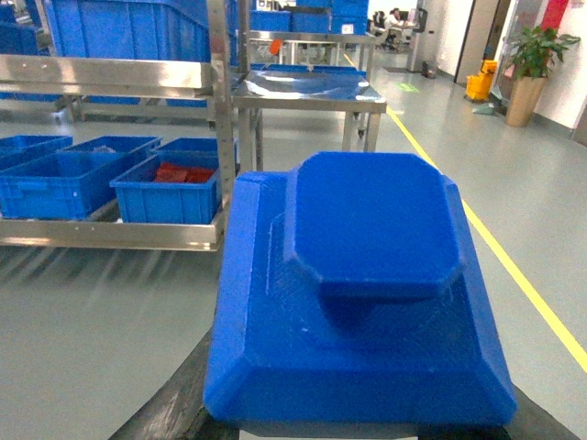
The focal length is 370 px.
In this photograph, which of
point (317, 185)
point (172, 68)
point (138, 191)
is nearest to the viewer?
point (317, 185)

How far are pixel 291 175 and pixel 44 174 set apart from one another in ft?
6.134

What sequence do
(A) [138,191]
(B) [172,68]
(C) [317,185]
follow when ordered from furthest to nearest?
1. (A) [138,191]
2. (B) [172,68]
3. (C) [317,185]

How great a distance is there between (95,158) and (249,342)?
6.300 ft

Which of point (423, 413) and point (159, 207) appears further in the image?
point (159, 207)

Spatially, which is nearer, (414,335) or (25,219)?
(414,335)

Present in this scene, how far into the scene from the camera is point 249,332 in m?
0.060

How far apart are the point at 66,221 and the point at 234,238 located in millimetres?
1543

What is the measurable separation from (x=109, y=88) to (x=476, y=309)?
124.8 cm

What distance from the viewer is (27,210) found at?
4.512 ft

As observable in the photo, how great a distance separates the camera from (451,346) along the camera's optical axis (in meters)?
0.062

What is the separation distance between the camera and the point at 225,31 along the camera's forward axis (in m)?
1.136

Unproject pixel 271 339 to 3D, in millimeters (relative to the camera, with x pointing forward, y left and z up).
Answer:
(59, 5, -18)

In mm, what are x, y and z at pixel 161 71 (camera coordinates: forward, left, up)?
(1057, 402, 451)

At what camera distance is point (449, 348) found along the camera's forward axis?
6.1 cm

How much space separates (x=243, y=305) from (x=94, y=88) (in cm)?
124.8

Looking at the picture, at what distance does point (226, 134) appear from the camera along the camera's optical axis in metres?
1.292

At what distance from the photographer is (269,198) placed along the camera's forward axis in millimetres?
73

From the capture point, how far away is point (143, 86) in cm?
108.0

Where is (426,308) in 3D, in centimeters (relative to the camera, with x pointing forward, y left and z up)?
(6.4, -2.1, -1.4)

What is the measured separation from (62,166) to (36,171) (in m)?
0.174

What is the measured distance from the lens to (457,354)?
0.060 meters

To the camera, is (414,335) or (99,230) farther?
(99,230)
